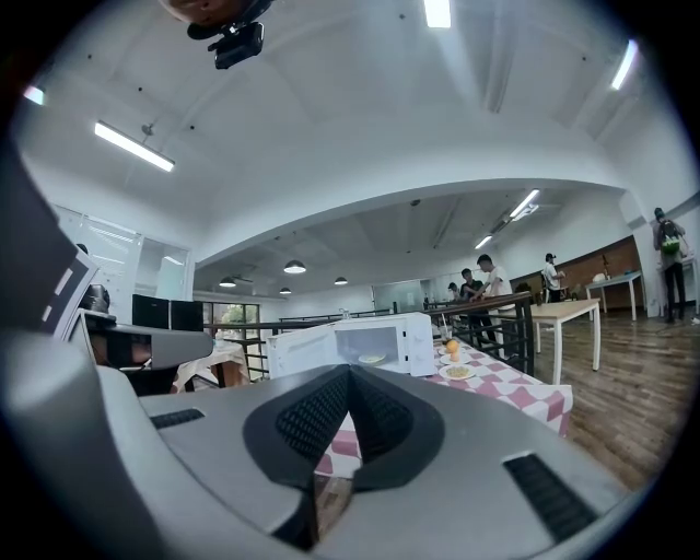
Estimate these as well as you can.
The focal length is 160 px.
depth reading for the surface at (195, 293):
4.11 meters
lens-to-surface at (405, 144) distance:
1.46 meters
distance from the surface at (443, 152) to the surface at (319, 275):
4.46 meters
